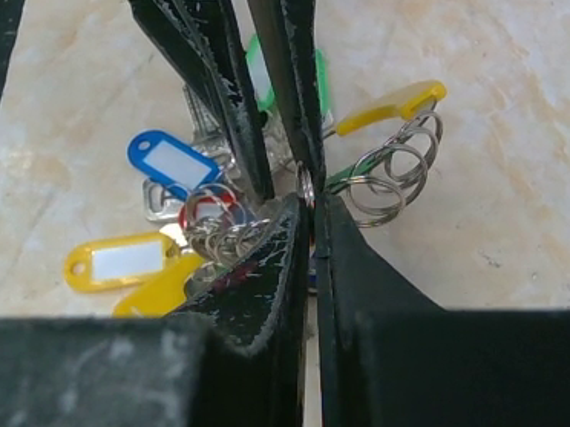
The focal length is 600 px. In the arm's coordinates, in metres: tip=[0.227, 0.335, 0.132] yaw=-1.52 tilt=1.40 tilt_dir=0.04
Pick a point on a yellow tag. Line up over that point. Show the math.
Yellow tag: at (117, 260)
Spot straight below the gripper: (293, 316)
Offset right in the picture ≈ -0.077 m
Offset up in the picture ≈ 0.022 m
Picture right, in the arm's axes = (cos(yaw), sin(yaw)) = (cos(-1.52), sin(-1.52)) = (0.051, -0.999)
Picture up, in the arm's axes = (-sin(yaw), cos(yaw)) = (0.999, 0.051)
Move = offset right × picture right + offset up × picture up = -0.077 × (0.051, -0.999) + 0.022 × (0.999, 0.051) = (0.018, 0.078) m
Goal = tip + move = (0.227, 0.335) + (0.018, 0.078) = (0.245, 0.413) m
Distance to move = √(0.018² + 0.078²) = 0.080 m
Lined up before the move (within 0.02 m)? 0.080 ≥ 0.02, so no
